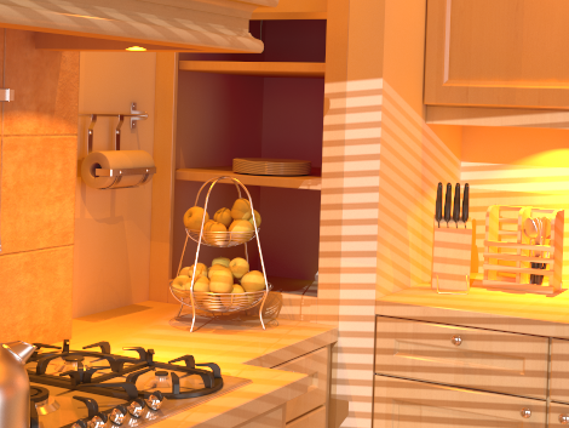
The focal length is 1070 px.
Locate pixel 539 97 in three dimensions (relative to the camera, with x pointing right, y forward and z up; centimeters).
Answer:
(66, 276, 30)

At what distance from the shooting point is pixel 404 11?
9.09 ft

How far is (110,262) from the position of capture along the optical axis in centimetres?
292

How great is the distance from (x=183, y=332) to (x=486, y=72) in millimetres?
1040

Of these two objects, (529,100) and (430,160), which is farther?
(430,160)

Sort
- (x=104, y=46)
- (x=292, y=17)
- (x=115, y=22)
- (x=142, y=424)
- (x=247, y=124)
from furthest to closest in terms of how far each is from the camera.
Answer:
(x=247, y=124), (x=292, y=17), (x=104, y=46), (x=142, y=424), (x=115, y=22)

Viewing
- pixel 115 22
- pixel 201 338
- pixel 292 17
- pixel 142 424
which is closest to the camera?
pixel 115 22

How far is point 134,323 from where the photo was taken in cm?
277

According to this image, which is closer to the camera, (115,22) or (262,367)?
(115,22)

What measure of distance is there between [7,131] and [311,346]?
0.89 meters

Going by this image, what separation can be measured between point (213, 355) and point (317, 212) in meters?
1.12

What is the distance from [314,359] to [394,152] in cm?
56

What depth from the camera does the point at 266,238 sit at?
3575 mm

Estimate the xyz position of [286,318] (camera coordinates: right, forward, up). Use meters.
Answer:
(0.01, 2.87, -0.27)

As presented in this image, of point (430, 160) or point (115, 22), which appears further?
point (430, 160)

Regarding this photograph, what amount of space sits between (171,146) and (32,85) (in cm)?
68

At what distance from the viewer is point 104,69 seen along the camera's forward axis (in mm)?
2825

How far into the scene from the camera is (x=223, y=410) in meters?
2.01

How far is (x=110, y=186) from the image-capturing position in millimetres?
2726

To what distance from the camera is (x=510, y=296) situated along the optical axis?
9.28ft

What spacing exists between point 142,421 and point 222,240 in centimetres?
86

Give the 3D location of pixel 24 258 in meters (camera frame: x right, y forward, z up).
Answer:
(-0.57, 2.41, -0.10)

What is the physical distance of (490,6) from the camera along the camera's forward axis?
281cm
